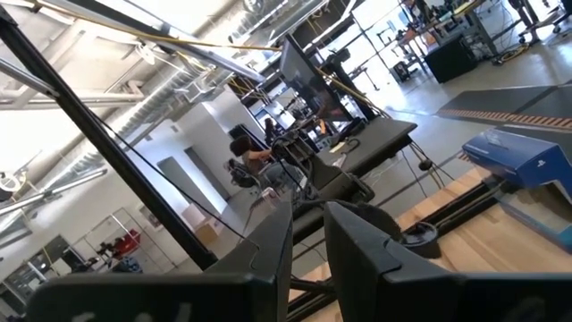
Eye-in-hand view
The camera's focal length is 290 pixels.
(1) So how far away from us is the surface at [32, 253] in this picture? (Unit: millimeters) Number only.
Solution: 4591
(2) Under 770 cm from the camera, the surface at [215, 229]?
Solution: Yes
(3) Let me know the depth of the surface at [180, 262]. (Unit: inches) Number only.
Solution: 215.8
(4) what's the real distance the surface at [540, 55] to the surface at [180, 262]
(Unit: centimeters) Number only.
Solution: 628.4
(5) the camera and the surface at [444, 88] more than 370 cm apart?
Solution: Yes
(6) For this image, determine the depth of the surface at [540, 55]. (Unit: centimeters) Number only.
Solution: 340.5
